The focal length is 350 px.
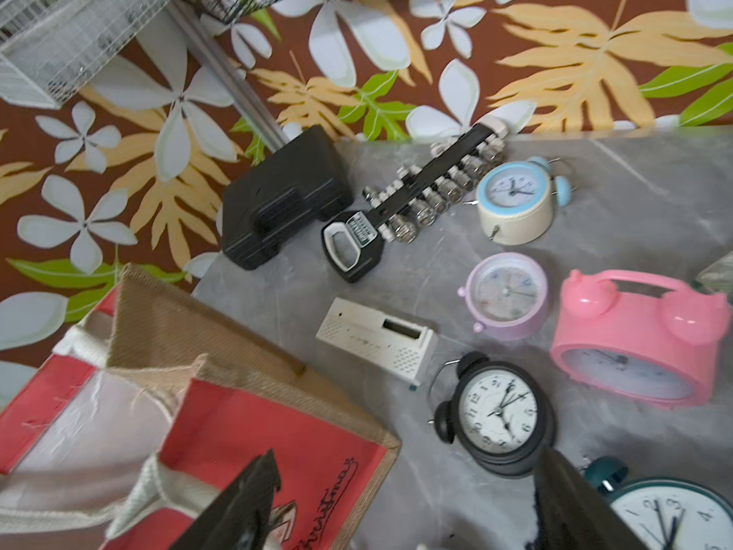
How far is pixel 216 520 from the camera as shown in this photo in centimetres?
6.9

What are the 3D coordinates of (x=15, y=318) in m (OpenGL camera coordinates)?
(-0.521, -0.061, -0.564)

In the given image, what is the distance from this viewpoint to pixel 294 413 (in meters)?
0.26

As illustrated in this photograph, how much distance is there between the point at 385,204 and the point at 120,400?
0.38 meters

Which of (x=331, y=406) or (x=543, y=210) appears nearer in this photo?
(x=331, y=406)

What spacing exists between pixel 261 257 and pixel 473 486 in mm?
460

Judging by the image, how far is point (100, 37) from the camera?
0.46 meters

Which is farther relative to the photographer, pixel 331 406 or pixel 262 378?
pixel 331 406

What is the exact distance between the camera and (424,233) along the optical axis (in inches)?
19.18

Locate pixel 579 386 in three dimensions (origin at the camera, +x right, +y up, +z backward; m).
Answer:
(0.199, -0.097, -0.305)

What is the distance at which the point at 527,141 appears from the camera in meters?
0.47

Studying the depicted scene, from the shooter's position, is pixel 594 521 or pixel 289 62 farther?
pixel 289 62

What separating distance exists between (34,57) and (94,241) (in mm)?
283

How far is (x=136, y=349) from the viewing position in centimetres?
26.4

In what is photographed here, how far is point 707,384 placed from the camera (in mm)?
205

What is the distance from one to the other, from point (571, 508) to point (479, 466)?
0.28m

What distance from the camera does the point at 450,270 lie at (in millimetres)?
435
